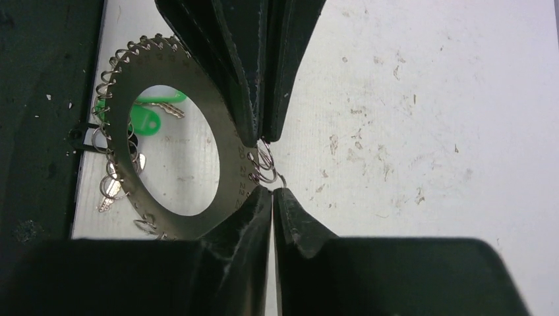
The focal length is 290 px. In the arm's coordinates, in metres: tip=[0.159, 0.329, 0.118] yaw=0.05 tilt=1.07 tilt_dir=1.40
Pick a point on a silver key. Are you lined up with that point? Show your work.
Silver key: at (113, 189)
Going straight down, the gripper lands at: (225, 196)
Gap right in the picture ≈ -0.090 m
Gap up in the picture ≈ 0.004 m
Picture right, in the arm's axes = (cos(yaw), sin(yaw)) = (cos(0.05), sin(0.05)) = (0.999, 0.050)
Picture up, in the arm's axes = (-sin(yaw), cos(yaw)) = (-0.050, 0.999)
Move = gap right × picture right + gap up × picture up = -0.090 × (0.999, 0.050) + 0.004 × (-0.050, 0.999) = (-0.090, -0.001) m
New position = tip + move = (0.159, 0.329) + (-0.090, -0.001) = (0.069, 0.328) m
Length of the move = √((-0.090)² + (-0.001)²) = 0.090 m
Lined up (within 0.02 m)? 0.090 ≥ 0.02, so no
